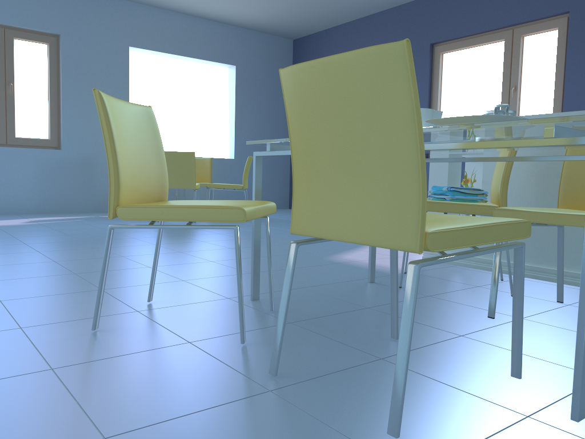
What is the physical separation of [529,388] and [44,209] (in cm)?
556

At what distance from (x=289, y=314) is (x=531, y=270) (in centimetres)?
142

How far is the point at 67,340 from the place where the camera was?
4.58ft

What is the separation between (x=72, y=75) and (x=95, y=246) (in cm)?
328

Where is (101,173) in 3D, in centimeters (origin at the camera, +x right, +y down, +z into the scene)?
(-224, -54, 595)

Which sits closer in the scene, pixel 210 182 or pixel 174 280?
pixel 174 280

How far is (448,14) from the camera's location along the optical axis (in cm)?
538

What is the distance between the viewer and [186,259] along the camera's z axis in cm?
281

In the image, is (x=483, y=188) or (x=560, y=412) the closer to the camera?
(x=560, y=412)

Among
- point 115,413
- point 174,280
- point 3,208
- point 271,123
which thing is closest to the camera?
point 115,413

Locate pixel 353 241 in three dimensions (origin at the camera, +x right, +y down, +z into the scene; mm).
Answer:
(120, 43, 1002)

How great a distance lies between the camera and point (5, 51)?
17.4 feet

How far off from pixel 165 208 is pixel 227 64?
5850 mm

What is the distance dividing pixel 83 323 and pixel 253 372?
661 millimetres

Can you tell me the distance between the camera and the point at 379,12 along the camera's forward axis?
614 cm

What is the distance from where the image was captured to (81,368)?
1194 millimetres

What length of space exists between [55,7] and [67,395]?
18.4 ft

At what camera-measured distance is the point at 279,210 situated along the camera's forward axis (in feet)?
23.8

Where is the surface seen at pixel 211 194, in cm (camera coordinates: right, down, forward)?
(-103, -32, 647)

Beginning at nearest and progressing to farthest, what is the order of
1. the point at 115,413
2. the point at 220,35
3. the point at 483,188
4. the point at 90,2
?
1. the point at 115,413
2. the point at 483,188
3. the point at 90,2
4. the point at 220,35

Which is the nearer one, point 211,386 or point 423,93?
point 211,386

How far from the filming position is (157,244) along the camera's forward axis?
179 centimetres

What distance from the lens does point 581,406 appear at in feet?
3.25
